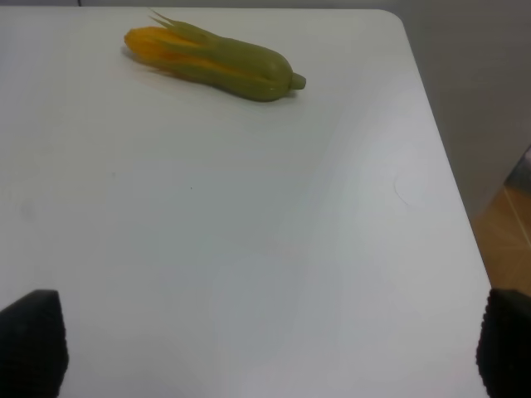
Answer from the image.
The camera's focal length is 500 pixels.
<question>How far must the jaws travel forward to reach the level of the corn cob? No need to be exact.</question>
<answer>0.44 m</answer>
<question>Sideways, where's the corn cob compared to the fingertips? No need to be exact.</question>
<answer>left by 0.04 m</answer>
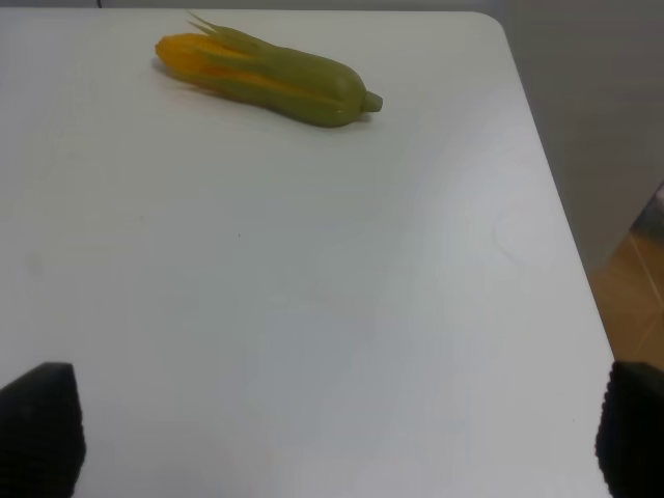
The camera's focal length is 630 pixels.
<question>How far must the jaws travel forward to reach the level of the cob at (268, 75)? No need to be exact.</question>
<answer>0.44 m</answer>
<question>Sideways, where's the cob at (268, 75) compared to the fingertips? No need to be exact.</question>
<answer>left by 0.04 m</answer>
